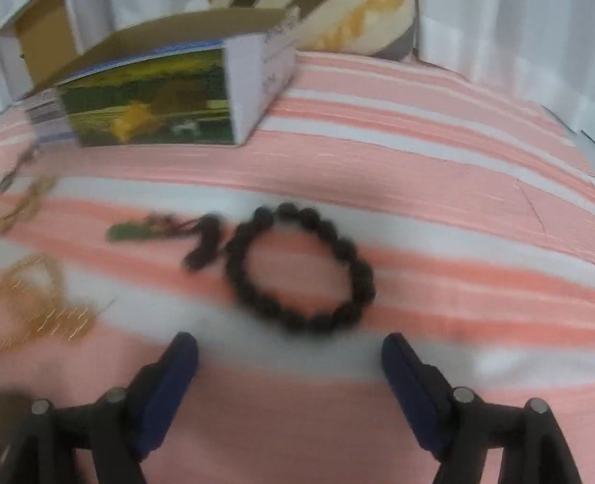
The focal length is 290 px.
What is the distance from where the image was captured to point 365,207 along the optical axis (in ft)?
0.564

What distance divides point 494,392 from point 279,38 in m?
0.286

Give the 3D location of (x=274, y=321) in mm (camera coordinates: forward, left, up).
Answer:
(124, 10, -35)

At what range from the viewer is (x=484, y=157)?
225 millimetres

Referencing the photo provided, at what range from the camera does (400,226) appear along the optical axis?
16.2 cm

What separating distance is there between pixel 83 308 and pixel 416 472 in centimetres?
17.6

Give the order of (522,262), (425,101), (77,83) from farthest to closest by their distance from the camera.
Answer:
(425,101) > (77,83) > (522,262)

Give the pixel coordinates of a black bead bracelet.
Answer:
[358,279]

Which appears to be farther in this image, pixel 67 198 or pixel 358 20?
pixel 358 20

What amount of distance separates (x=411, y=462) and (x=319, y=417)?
1.72 inches

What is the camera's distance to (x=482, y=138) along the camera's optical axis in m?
0.250

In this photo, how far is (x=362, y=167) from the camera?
198mm

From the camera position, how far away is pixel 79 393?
0.093 m

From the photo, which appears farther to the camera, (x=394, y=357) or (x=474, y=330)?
(x=474, y=330)

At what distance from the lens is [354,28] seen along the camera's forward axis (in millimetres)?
380

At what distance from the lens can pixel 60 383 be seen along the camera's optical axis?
9.3 centimetres

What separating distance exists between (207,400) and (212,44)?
19.7 cm

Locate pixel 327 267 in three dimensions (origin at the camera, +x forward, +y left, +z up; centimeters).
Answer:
(14.4, -1.5, -1.2)
